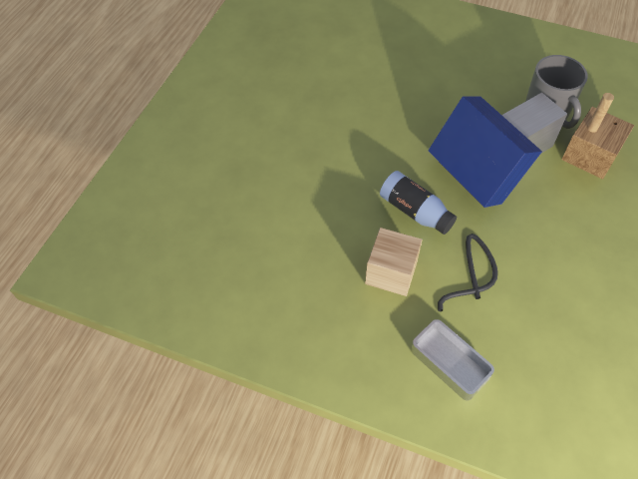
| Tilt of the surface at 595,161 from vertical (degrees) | 0 deg |
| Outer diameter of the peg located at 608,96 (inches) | 0.6 inches |
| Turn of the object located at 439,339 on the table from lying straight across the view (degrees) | 46 deg |
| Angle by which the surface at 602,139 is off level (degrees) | 0 deg |
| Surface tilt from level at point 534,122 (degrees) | 0 deg |
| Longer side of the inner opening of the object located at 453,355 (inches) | 3.4 inches |
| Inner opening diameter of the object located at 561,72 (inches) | 2.7 inches |
